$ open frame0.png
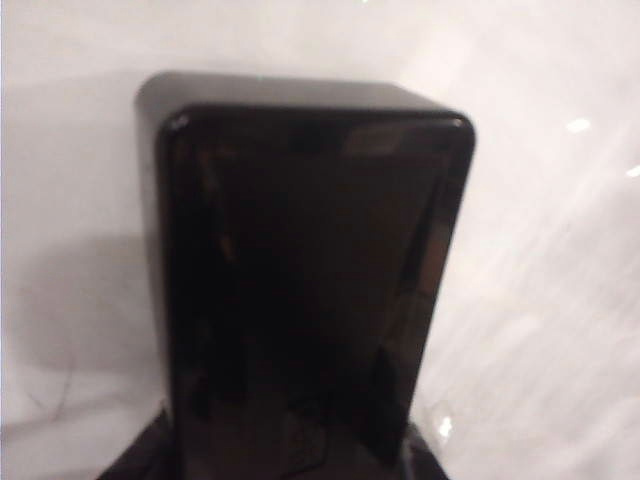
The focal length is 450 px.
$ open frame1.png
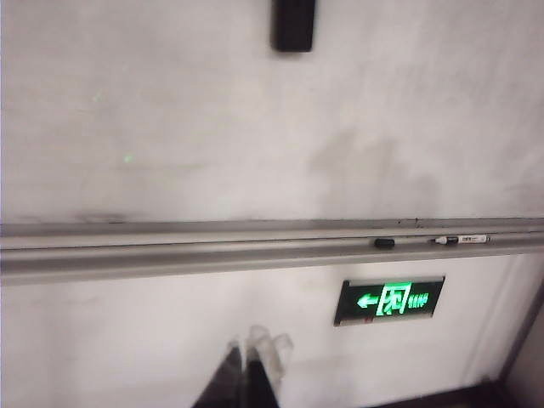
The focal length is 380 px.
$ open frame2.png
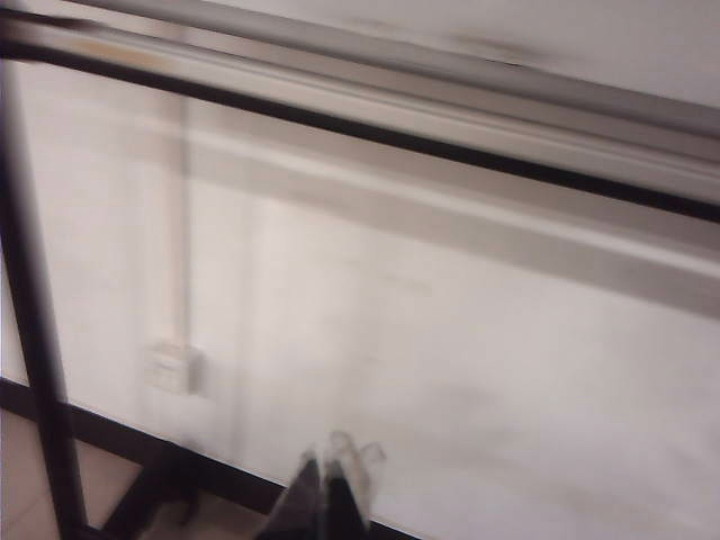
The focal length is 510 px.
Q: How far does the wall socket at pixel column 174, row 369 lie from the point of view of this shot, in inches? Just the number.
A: 39.0
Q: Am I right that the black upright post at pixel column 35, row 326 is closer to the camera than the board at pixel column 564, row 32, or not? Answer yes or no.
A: no
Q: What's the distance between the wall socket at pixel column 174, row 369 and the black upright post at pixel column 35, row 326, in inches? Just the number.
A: 19.5
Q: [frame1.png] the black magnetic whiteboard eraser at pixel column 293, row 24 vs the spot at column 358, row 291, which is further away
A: spot at column 358, row 291
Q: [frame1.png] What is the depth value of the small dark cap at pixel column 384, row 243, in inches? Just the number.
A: 26.7
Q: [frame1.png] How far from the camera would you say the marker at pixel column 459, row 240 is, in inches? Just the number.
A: 29.0
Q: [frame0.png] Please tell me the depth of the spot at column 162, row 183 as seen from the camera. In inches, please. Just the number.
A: 2.8
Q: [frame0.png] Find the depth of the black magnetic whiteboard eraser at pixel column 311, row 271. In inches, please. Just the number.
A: 3.3
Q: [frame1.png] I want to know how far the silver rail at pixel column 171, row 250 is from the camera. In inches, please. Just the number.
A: 22.4
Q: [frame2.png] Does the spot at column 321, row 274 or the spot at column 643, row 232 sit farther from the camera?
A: spot at column 321, row 274
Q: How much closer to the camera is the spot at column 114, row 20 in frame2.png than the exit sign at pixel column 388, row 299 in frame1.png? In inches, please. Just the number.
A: 34.9
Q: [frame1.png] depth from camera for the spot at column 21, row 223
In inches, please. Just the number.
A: 19.7
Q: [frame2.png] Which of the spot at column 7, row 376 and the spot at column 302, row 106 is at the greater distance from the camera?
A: spot at column 7, row 376
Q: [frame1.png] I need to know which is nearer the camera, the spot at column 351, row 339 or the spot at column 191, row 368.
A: spot at column 191, row 368
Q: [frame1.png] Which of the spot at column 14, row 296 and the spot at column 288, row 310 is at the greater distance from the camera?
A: spot at column 288, row 310
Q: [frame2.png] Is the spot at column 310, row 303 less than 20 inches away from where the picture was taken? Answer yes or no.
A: no
